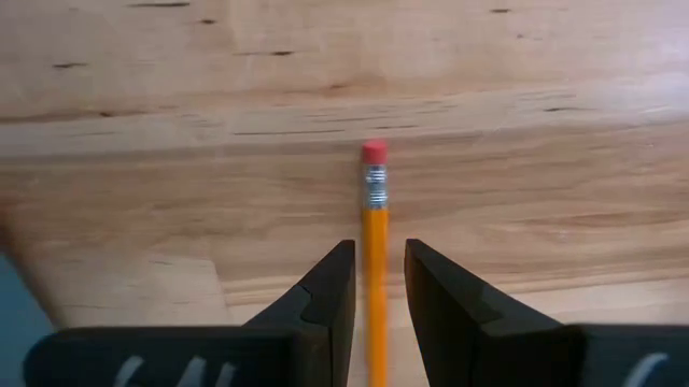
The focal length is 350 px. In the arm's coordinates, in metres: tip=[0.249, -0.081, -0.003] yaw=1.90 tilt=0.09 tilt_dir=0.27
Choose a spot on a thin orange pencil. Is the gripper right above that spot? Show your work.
Thin orange pencil: at (375, 232)
Spot straight below the gripper: (383, 242)
Gap right in the image ≈ -0.003 m
Gap up in the image ≈ 0.004 m
Image right, in the arm's axes = (cos(yaw), sin(yaw)) = (cos(1.90), sin(1.90)) = (-0.323, 0.946)
Image up, in the arm's axes = (-sin(yaw), cos(yaw)) = (-0.946, -0.323)
Move = gap right × image right + gap up × image up = -0.003 × (-0.323, 0.946) + 0.004 × (-0.946, -0.323) = (-0.003, -0.004) m
New position = tip + move = (0.249, -0.081) + (-0.003, -0.004) = (0.246, -0.085) m
Length of the move = √((-0.003)² + (-0.004)²) = 0.005 m
Lined up (within 0.02 m)? 0.005 < 0.02, so yes
